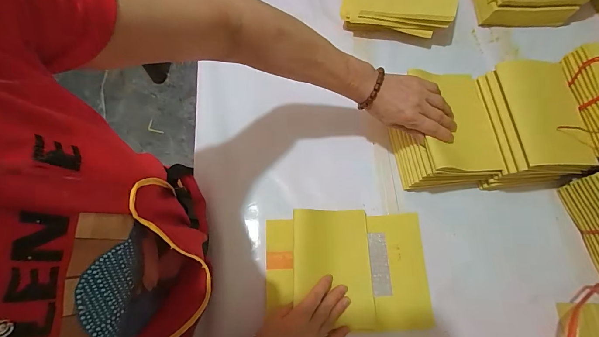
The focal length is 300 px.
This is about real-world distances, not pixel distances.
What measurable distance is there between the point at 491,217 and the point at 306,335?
32.4 cm

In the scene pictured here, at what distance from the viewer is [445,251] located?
465 mm

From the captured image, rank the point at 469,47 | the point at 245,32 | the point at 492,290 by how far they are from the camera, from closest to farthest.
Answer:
the point at 245,32
the point at 492,290
the point at 469,47

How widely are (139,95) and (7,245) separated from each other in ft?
5.12

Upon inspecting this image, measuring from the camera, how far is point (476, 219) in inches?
18.35

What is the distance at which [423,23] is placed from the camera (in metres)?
0.54

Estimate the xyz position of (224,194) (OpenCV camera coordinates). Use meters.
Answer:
(-0.121, 0.043, 0.493)

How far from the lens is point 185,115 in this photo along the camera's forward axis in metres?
1.50

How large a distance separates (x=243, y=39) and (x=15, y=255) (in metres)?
0.25

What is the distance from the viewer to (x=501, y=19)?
0.58 m

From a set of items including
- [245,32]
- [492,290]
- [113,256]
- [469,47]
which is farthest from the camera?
[469,47]

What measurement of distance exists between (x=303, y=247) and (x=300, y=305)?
74mm

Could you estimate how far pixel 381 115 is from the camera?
1.335ft

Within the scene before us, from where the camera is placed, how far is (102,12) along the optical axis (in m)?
0.21

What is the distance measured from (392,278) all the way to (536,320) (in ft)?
0.66

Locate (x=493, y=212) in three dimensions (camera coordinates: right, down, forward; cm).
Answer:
(29.6, 6.8, 46.3)

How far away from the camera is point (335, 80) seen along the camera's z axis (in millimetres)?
383

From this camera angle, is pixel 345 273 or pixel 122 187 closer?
pixel 122 187

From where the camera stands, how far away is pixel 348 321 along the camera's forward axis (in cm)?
40.9

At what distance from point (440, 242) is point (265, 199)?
0.28 metres

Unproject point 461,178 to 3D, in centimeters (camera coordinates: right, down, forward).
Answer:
(24.7, 1.5, 46.4)

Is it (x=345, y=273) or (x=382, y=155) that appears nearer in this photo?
(x=345, y=273)

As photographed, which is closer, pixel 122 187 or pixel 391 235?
pixel 122 187
